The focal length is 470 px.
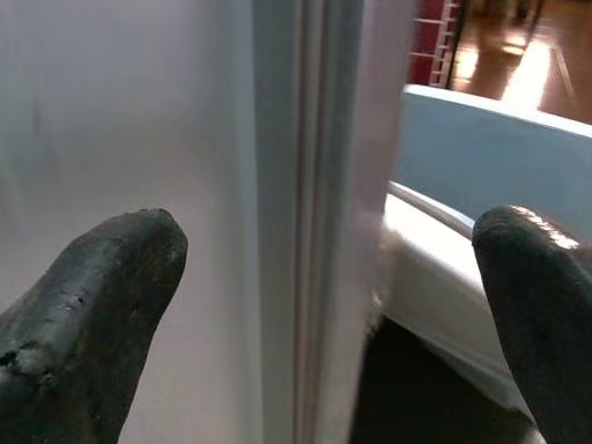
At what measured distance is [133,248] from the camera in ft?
0.250

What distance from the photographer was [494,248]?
0.092 meters

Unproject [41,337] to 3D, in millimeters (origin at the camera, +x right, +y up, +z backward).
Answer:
(-32, -14, -58)

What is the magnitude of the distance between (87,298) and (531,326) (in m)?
0.071

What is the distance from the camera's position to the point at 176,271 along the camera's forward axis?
0.096 meters

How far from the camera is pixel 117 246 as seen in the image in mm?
73

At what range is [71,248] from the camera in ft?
0.241

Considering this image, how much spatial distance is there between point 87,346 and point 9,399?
0.011m

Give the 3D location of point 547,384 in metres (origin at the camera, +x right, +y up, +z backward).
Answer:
(0.040, -0.026, -0.076)

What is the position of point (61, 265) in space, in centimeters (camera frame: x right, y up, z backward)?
(-3.4, -0.6, -6.8)

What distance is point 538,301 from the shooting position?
0.259 ft

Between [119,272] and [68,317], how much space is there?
1.1cm

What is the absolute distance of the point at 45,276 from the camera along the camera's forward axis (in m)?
0.066

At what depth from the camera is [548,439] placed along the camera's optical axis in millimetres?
75

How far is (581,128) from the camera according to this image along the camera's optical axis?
575 millimetres
